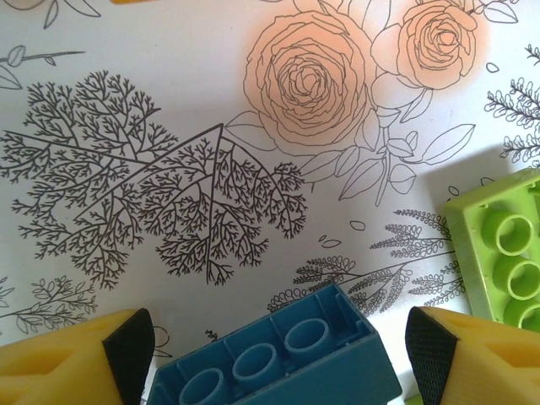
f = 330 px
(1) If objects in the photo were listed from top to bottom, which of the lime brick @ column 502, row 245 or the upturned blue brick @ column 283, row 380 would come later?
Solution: the upturned blue brick
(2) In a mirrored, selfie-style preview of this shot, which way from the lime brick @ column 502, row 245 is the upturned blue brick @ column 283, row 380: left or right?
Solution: right
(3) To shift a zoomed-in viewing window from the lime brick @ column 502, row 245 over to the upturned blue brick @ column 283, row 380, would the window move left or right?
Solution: left
